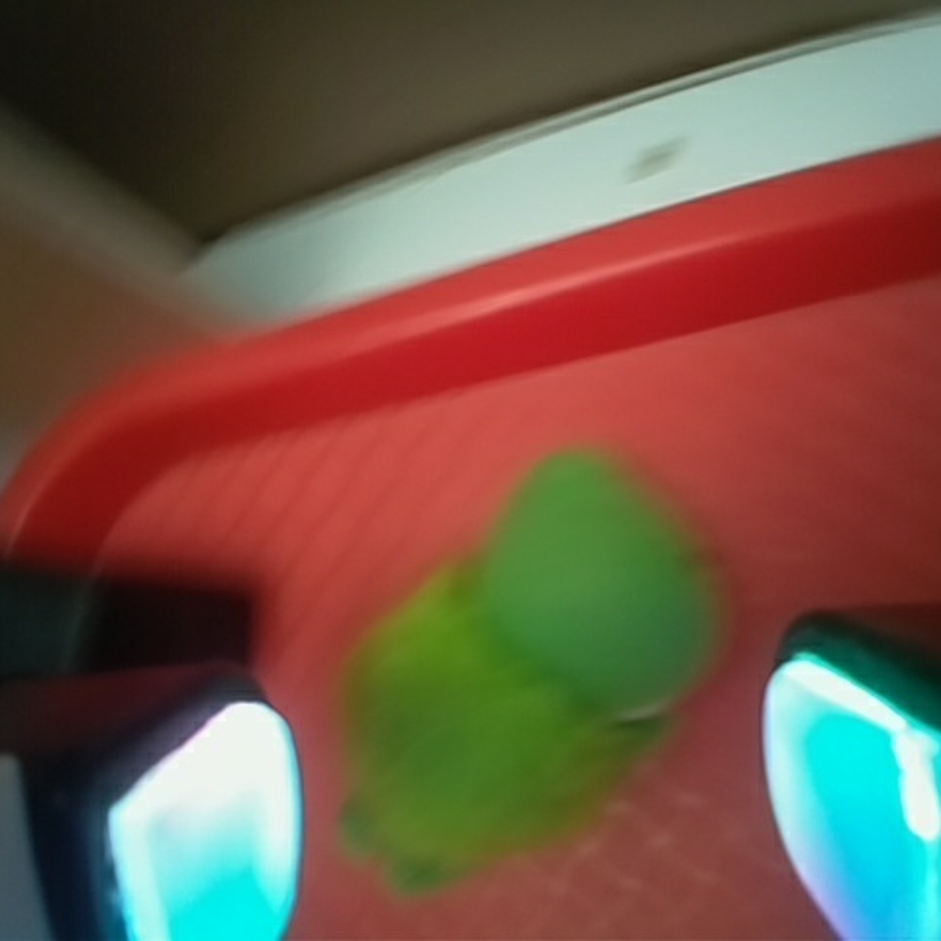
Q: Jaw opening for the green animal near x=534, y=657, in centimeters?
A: ~4.8 centimeters.
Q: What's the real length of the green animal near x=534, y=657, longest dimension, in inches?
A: ~3.2 inches.
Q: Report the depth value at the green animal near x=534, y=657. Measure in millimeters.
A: ~113 millimeters.
